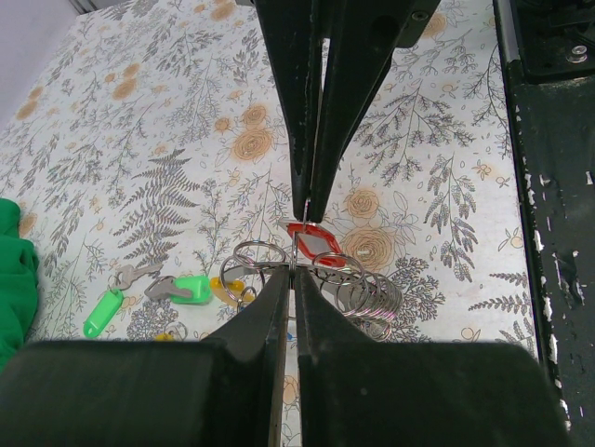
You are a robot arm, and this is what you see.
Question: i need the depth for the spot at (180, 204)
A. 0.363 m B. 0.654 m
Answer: A.

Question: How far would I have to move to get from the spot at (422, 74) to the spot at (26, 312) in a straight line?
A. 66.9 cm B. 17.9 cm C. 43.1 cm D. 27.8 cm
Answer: C.

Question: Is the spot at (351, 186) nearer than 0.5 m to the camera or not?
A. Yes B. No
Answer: A.

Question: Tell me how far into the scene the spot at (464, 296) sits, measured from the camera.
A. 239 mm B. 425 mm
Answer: A.

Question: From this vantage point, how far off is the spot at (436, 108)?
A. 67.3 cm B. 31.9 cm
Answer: B.

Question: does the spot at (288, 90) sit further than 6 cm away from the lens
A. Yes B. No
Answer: A.

